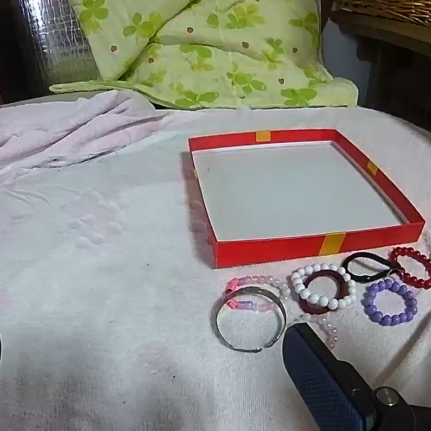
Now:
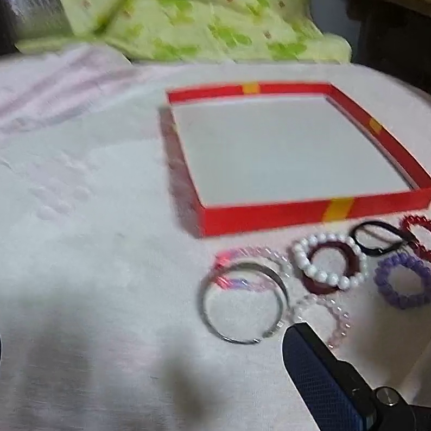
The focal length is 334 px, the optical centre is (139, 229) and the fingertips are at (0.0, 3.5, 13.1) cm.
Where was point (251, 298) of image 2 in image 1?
[255, 317]
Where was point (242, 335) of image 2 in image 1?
[247, 345]
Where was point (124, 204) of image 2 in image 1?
[151, 239]
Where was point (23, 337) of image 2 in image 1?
[64, 343]
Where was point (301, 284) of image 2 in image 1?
[297, 305]
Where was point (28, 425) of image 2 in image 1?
[65, 415]
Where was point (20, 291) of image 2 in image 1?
[62, 308]
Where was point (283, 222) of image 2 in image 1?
[285, 254]
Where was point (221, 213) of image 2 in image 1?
[233, 247]
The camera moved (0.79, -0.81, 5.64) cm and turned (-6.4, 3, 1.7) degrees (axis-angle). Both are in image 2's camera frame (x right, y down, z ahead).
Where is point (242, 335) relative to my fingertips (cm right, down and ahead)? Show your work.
Match in image 1: (247, 345)
Lens distortion: too large to triangulate
Depth: about 21.3 cm
Right of the camera: about 7.1 cm
Down from the camera: about 7.3 cm
From the fingertips = (right, down, depth) - fingertips = (7.1, 7.3, 21.3) - (0.0, 3.5, 13.1) = (7.1, 3.8, 8.2) cm
Between the fingers? no
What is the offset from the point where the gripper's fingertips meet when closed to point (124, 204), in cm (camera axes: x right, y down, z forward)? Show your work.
Match in image 1: (151, 239)
Lens distortion: small
With the camera's turn undone = (151, 239) rotated by (6.4, -3, -1.7) degrees = (133, 202)
Shift in x = 133 - 124 = 9 px, too small to triangulate
Depth: about 33.1 cm
Right of the camera = (x - centre x) * depth / focal length = (124 - 139) * 33.1 / 334 = -1.5 cm
Down from the camera = (y - centre y) * depth / focal length = (204 - 229) * 33.1 / 334 = -2.5 cm
From the fingertips = (right, down, depth) - fingertips = (-1.5, -2.5, 33.1) - (0.0, 3.5, 13.1) = (-1.5, -6.0, 20.0) cm
Between the fingers? no
